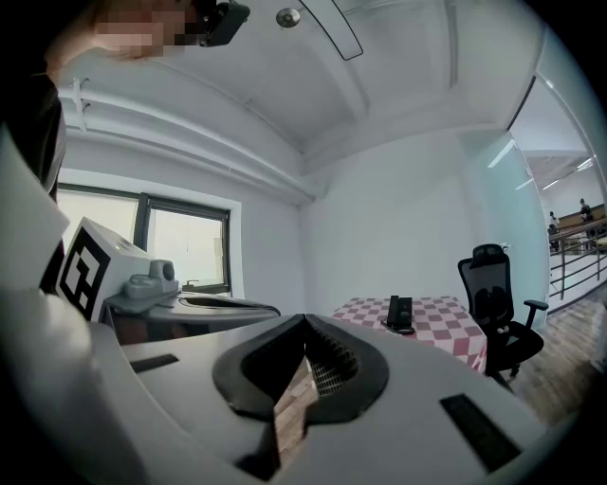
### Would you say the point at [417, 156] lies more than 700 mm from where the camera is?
yes

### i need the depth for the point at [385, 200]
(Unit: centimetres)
154.8 cm

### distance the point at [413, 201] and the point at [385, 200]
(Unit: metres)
0.329 m

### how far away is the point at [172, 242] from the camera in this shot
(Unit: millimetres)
1082 mm

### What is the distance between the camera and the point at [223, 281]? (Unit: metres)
1.469 m

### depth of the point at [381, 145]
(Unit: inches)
61.7 in

